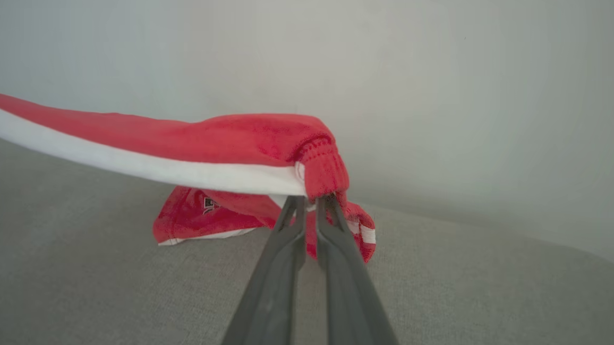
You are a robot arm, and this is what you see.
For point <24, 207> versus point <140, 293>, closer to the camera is point <140, 293>.
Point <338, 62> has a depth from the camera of 307 millimeters.
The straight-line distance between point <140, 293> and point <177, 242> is 51 millimeters.
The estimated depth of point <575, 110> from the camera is 256 millimeters.
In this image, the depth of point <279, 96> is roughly 367 millimeters.
